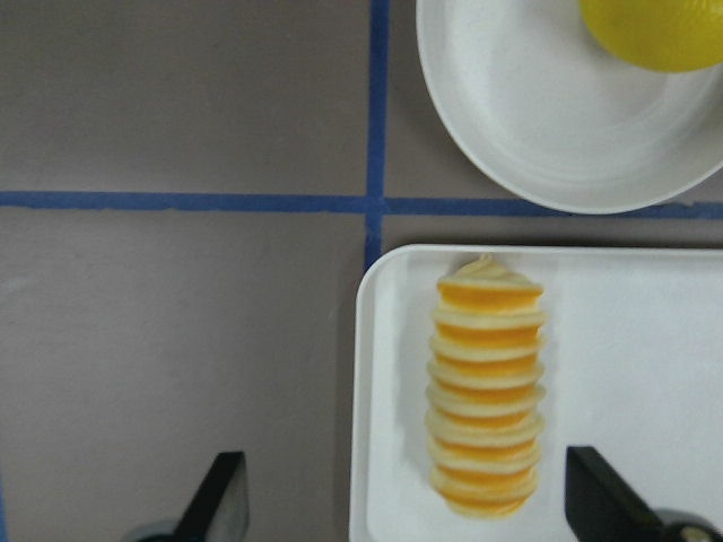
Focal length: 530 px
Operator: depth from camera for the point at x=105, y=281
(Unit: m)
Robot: 0.307
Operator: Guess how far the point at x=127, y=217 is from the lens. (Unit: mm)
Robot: 299
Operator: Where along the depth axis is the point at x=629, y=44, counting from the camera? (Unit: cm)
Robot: 24.1
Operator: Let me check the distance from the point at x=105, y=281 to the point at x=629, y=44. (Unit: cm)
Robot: 30.2
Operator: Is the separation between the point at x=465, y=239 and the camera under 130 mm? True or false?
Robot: false
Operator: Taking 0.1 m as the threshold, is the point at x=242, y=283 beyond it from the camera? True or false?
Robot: true
